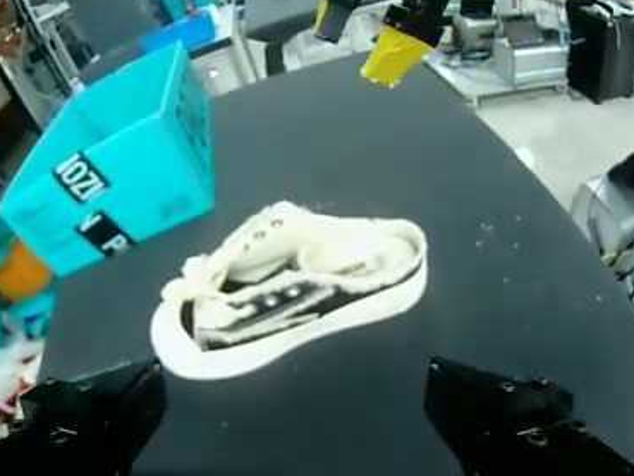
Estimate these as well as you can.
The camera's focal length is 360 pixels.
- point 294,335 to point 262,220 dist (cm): 10
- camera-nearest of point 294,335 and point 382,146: point 294,335
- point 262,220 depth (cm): 30
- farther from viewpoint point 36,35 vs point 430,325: point 36,35
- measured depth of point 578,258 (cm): 30
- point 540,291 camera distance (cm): 29
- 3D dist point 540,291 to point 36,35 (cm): 393
